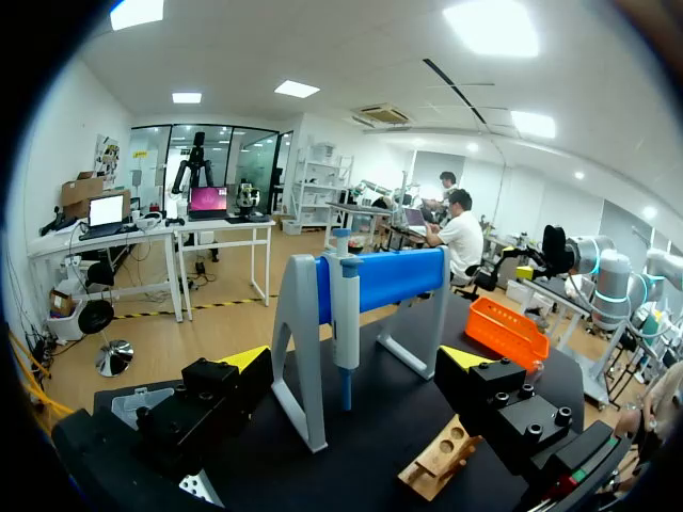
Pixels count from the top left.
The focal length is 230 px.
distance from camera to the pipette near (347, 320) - 0.22 m
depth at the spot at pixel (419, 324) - 0.63 m
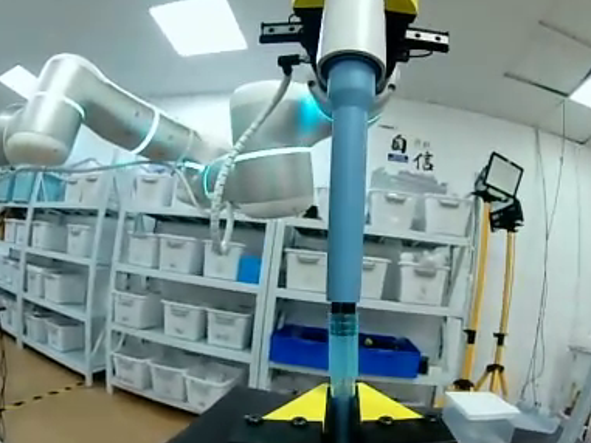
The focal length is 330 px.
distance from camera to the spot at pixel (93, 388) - 1.91 m
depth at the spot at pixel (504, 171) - 1.55 m
